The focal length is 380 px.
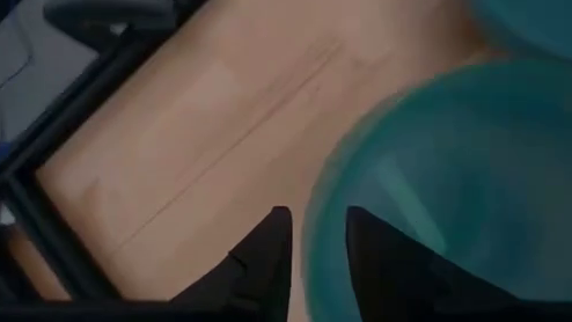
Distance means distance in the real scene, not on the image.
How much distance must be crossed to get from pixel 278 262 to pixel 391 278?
0.072 ft

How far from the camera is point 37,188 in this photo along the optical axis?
302 mm

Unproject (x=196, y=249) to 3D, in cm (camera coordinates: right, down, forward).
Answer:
(-6.7, 6.6, 28.2)

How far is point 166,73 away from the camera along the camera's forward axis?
0.967 ft

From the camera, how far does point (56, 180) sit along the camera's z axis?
0.31 meters

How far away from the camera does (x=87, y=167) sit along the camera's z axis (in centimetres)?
30.2

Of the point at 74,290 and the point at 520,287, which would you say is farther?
the point at 74,290

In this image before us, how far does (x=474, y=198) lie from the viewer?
0.744 ft

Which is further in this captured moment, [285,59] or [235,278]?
[285,59]

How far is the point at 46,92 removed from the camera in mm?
1158

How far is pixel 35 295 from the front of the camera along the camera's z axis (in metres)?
0.29

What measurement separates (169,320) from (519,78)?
20.6cm

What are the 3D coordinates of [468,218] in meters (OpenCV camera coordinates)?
(0.112, 0.035, 0.230)

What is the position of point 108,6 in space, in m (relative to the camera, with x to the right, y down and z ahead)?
(-0.127, -0.110, 0.265)

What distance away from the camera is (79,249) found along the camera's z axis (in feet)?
0.95

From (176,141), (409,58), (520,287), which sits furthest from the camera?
(176,141)

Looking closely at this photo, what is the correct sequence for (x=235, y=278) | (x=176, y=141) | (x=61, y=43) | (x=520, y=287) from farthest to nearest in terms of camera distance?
(x=61, y=43), (x=176, y=141), (x=520, y=287), (x=235, y=278)

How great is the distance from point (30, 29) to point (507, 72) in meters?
1.41

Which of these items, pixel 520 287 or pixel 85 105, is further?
pixel 85 105

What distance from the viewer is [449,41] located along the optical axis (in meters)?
0.26

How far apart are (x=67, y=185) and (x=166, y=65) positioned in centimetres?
12.7

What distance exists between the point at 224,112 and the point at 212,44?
5.5 cm

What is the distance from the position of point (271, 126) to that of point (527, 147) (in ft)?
0.53
